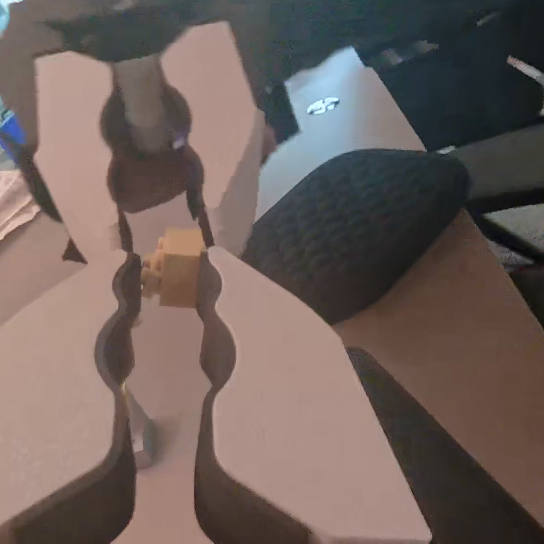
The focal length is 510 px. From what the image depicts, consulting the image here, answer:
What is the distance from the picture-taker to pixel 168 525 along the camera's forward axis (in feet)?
0.824

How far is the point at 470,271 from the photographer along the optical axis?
337 millimetres

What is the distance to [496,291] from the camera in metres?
0.319

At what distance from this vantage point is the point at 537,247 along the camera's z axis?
1.237 metres

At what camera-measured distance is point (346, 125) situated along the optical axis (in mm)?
538

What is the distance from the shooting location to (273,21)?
0.298m

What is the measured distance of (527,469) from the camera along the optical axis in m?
0.238
